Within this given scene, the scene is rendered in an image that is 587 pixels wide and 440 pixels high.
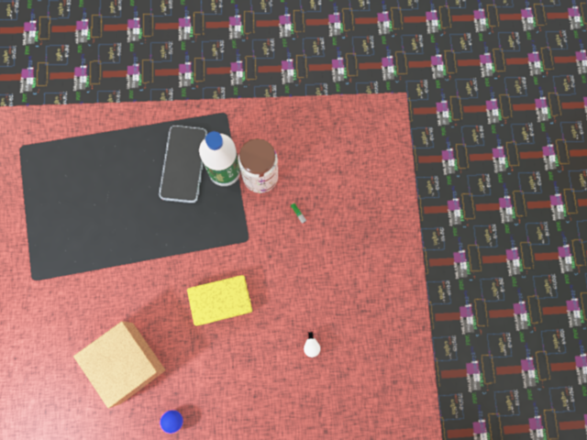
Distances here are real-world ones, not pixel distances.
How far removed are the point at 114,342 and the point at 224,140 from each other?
40.3 cm

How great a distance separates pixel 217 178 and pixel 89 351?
38.6 cm

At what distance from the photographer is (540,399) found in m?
1.82

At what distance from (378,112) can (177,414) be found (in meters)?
0.71

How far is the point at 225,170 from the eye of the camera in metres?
1.05

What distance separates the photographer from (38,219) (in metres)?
1.12

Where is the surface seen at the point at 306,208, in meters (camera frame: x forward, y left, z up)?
(1.135, -0.027, 0.023)

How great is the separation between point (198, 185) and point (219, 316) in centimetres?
26.5

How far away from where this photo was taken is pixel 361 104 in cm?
118.6

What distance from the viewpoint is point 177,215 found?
1.13 m

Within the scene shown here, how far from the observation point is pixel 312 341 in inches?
41.52

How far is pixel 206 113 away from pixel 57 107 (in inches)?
11.96

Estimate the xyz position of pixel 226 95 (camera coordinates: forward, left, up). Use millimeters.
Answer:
(2039, 241, 446)

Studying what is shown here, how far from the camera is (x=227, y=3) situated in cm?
212.0

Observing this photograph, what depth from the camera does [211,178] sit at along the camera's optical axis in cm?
112.7

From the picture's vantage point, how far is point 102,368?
3.250 ft

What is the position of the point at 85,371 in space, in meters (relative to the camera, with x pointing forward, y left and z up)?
(0.989, 0.358, -0.262)

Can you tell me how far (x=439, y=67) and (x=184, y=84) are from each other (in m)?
0.94
